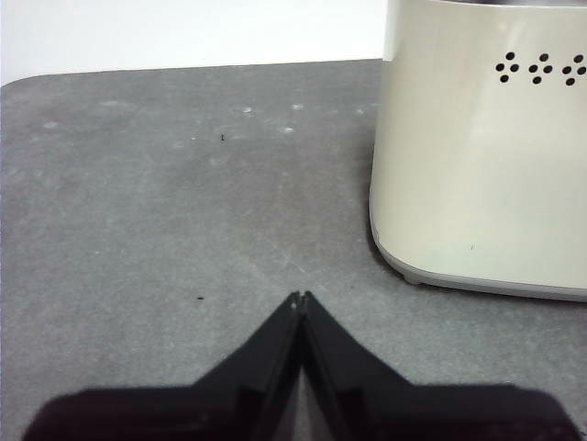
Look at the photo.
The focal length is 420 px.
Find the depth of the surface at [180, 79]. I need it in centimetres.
around 64.1 cm
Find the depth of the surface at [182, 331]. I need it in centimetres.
around 25.2 cm
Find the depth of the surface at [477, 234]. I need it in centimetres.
around 22.8 cm
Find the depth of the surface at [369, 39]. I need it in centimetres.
around 69.3 cm
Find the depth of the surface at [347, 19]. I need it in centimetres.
around 67.1 cm
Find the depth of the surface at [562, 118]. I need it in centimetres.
around 18.3 cm
